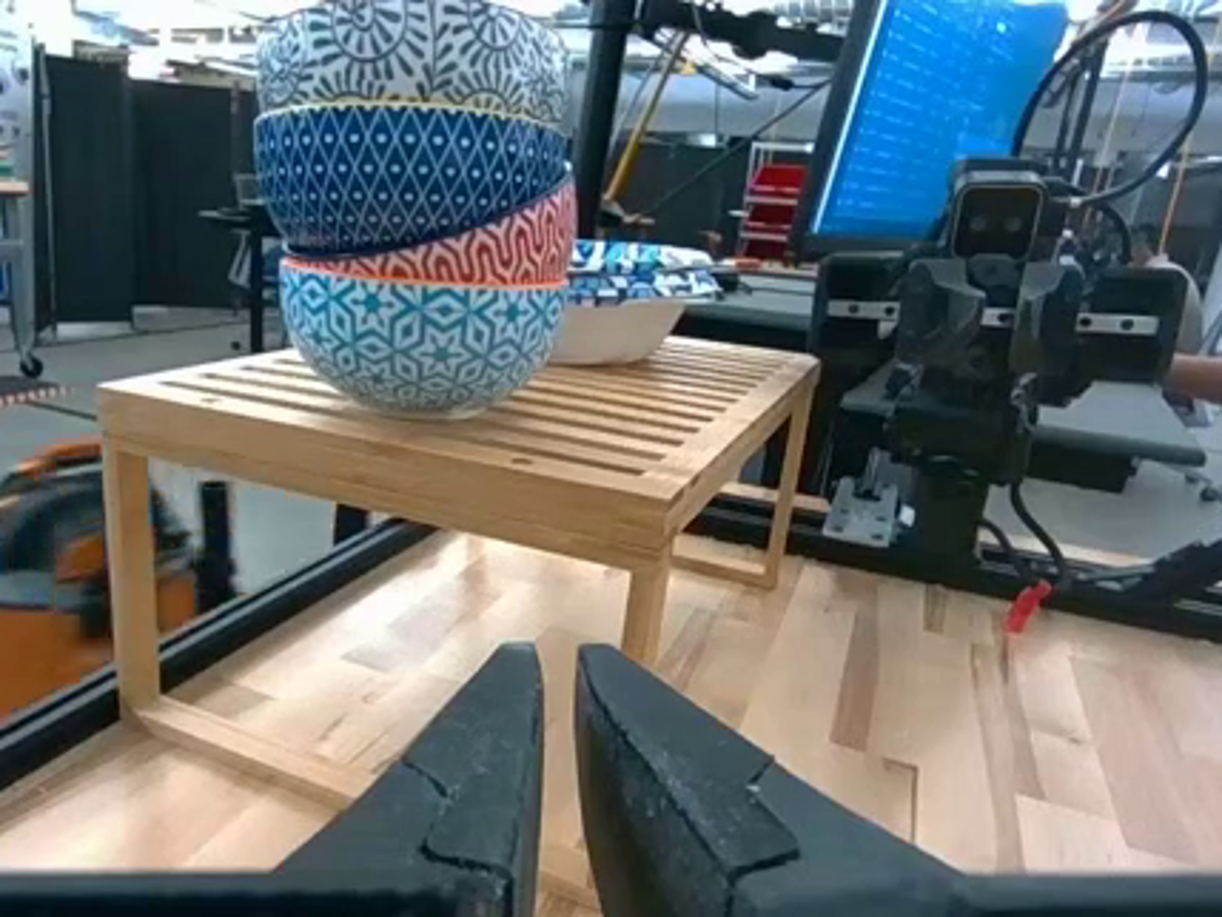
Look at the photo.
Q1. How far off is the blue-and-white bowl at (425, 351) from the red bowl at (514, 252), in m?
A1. I get 0.047 m.

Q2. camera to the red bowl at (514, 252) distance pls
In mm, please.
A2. It's roughly 325 mm from the lens.

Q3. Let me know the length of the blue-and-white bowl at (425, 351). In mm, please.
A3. I'd say 99 mm.

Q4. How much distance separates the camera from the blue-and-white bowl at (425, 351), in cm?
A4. Somewhere near 32.8 cm.

